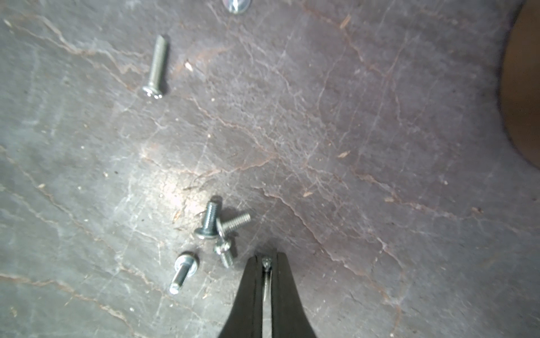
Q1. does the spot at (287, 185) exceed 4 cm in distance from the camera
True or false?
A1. true

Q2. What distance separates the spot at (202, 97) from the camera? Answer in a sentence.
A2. In camera coordinates, the spot at (202, 97) has a depth of 8.5 cm.

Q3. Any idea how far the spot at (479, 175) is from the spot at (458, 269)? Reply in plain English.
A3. Straight-line distance, the spot at (479, 175) to the spot at (458, 269): 4.9 cm.

